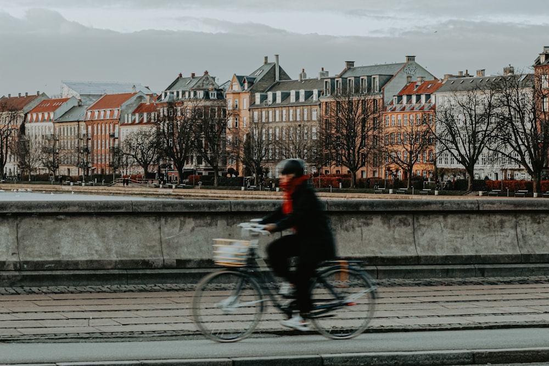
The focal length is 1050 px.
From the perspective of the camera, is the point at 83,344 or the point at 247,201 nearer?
the point at 83,344

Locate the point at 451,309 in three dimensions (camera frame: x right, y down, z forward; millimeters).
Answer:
(1852, 1321, 10938)

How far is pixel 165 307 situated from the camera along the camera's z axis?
36.0ft

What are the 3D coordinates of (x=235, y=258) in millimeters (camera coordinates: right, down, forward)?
(-333, 651, 8984)

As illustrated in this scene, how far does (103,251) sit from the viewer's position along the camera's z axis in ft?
42.2

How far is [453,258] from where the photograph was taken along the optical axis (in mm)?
13766

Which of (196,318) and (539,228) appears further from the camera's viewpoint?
(539,228)

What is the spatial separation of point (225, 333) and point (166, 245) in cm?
424

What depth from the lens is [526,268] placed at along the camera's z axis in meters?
13.9

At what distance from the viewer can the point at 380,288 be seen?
12.7m

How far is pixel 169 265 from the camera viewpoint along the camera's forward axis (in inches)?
511

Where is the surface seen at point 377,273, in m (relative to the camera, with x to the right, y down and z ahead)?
(1.32, 1.16, 13.40)

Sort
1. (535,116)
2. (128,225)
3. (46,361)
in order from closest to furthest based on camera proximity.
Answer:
(46,361) < (128,225) < (535,116)

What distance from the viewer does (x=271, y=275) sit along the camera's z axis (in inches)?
387

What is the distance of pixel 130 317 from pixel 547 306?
4.41m

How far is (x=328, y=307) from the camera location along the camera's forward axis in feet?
30.2

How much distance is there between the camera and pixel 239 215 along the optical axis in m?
13.4

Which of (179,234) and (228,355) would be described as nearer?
(228,355)

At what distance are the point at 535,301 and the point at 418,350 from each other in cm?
341

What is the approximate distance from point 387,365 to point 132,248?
543 centimetres

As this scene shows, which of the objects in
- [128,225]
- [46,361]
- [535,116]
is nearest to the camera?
[46,361]

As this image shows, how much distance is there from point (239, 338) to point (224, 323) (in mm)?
229

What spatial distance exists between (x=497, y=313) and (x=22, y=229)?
5754mm
